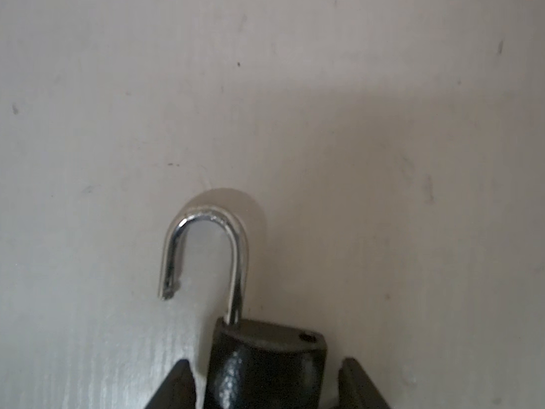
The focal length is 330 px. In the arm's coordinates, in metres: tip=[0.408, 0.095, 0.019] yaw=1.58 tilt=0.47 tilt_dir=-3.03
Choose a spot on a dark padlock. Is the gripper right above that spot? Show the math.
Dark padlock: pixel (267, 360)
Spot straight below the gripper: (263, 378)
Gap right in the image ≈ 0.001 m
Gap up in the image ≈ 0.006 m
Image right, in the arm's axes = (cos(yaw), sin(yaw)) = (cos(1.58), sin(1.58)) = (-0.009, 1.000)
Image up, in the arm's axes = (-sin(yaw), cos(yaw)) = (-1.000, -0.009)
Move = gap right × image right + gap up × image up = 0.001 × (-0.009, 1.000) + 0.006 × (-1.000, -0.009) = (-0.006, 0.001) m
New position = tip + move = (0.408, 0.095) + (-0.006, 0.001) = (0.402, 0.096) m
Distance to move = √((-0.006)² + 0.001²) = 0.006 m
Lined up (within 0.02 m)? 0.006 < 0.02, so yes
